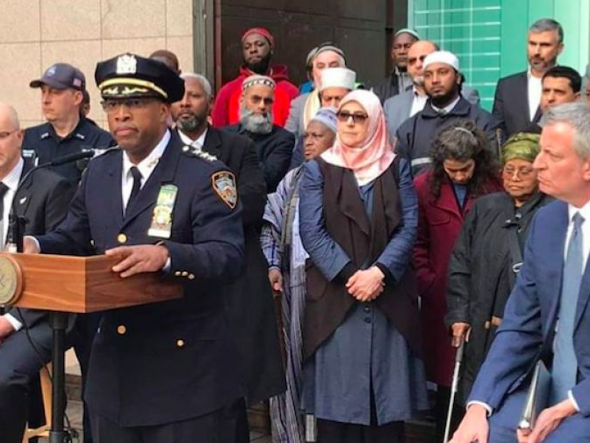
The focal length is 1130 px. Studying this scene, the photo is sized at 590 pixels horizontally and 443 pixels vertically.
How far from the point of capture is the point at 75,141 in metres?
6.36

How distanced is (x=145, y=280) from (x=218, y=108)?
14.2ft

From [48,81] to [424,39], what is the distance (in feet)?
13.1

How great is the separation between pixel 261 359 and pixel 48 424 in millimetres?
1150

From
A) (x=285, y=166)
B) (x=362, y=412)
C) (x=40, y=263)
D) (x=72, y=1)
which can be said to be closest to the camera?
(x=40, y=263)

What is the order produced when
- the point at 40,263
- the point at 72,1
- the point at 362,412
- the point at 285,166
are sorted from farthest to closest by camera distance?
1. the point at 72,1
2. the point at 285,166
3. the point at 362,412
4. the point at 40,263

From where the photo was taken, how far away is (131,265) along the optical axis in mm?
3591

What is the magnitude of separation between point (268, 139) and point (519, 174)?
1.83m

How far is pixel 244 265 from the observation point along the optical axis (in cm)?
405

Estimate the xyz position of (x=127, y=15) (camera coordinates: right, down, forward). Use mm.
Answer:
(-1305, -1607, 8827)

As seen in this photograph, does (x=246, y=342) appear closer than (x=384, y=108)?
Yes

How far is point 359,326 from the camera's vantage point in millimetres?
5367

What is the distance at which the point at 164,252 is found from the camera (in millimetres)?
3642

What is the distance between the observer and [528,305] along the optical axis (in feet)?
13.5

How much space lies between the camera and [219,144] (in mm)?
5706

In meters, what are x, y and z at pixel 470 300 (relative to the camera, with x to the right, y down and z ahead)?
(0.83, 0.37, 5.33)

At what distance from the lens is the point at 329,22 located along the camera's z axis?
9.15 m

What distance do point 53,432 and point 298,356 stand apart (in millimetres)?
2223

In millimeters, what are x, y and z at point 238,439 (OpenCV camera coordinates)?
(-276, 1064, 5509)

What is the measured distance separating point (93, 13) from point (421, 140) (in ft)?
12.1

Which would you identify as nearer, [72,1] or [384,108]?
[384,108]

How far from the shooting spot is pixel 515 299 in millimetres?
4167

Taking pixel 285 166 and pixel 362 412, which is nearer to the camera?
pixel 362 412
